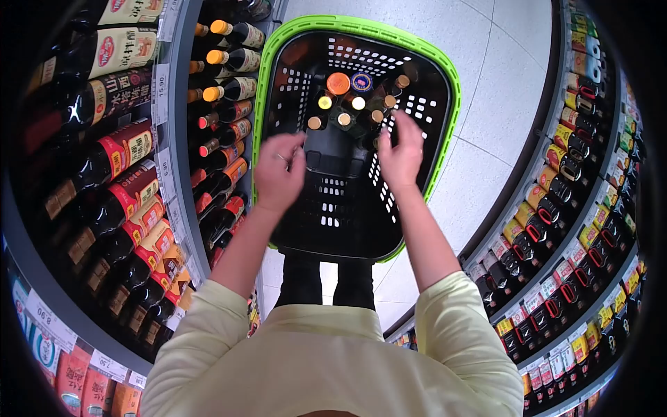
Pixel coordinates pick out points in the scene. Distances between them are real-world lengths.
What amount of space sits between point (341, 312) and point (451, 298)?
0.281 meters

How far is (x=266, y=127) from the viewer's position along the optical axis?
0.344 metres

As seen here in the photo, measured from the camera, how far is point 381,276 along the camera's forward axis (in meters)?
1.309

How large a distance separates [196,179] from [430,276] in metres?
0.530

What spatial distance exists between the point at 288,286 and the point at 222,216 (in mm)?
322

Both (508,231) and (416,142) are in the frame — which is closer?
(416,142)

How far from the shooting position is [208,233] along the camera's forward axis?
0.605 meters

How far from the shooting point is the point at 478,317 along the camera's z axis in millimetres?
211

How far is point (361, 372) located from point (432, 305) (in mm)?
150

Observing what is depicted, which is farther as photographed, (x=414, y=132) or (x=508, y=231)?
(x=508, y=231)

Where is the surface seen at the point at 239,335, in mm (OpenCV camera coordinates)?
(-138, 185, 261)

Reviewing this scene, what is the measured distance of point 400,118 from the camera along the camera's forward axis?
0.326 metres

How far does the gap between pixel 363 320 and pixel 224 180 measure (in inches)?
21.16

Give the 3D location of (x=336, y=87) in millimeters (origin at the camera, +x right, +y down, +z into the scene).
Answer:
(15, -365, 542)

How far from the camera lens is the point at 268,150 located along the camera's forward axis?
302mm

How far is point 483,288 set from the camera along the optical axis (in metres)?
0.932

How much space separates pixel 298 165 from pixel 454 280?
0.299 m

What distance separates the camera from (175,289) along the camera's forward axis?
379 mm

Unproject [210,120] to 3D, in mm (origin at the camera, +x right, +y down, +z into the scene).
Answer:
(-270, -206, 389)

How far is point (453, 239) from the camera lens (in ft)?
3.683
